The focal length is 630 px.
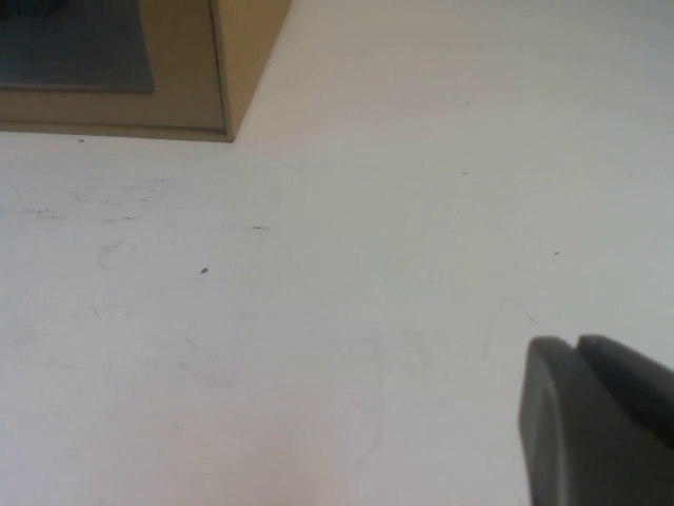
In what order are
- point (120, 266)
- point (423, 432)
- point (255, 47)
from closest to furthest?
point (423, 432)
point (120, 266)
point (255, 47)

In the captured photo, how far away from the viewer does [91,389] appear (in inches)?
11.19

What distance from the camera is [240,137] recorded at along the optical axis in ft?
1.487

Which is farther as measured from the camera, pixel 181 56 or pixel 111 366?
pixel 181 56

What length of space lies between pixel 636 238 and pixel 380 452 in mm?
204

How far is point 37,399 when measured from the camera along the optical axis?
0.922ft

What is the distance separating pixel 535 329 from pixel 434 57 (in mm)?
327

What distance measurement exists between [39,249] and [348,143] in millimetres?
210

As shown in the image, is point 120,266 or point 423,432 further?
point 120,266

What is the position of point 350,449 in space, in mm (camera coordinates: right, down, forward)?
(9, 77, 258)

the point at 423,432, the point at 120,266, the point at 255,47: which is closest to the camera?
the point at 423,432

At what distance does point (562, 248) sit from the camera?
0.354 m

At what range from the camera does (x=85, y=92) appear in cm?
43.7

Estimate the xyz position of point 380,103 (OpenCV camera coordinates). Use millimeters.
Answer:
(40, -121, 493)

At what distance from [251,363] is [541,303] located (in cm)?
14.8

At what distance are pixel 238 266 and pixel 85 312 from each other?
8.0 centimetres

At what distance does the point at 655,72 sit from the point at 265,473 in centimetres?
46.8

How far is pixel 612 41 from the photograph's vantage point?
0.576 meters

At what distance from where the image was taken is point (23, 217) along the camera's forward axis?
0.384 m

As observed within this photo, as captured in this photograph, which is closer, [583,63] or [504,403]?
[504,403]

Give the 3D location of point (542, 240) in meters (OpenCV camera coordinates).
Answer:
(0.120, -0.011, 0.359)

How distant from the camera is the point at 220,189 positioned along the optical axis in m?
0.405

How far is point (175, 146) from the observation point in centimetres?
44.7
